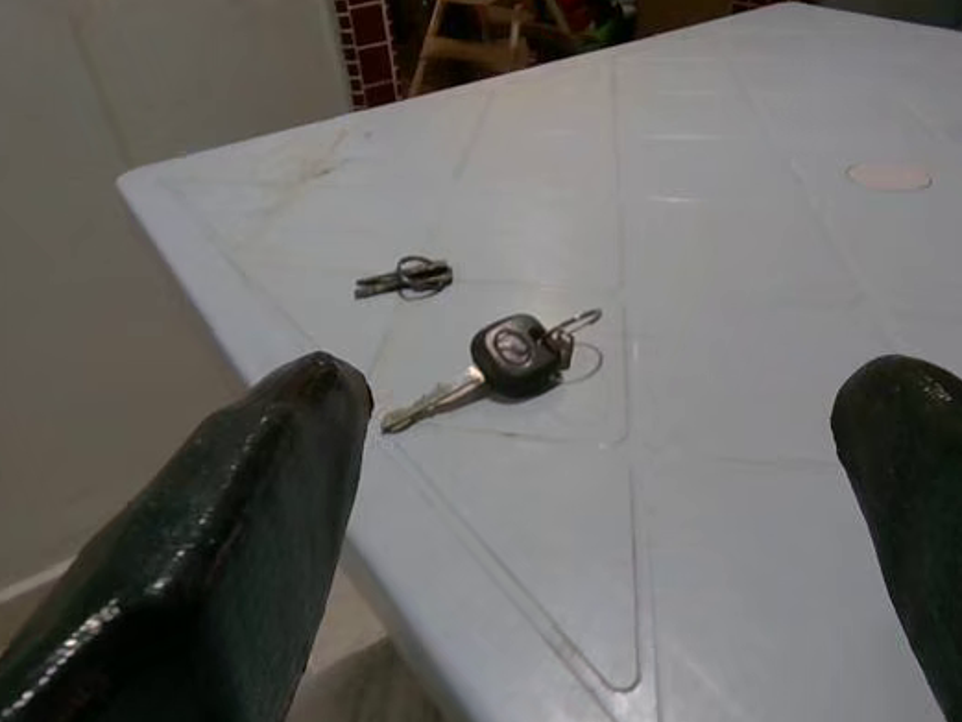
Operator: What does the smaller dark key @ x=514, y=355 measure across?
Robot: ~3.1 centimetres
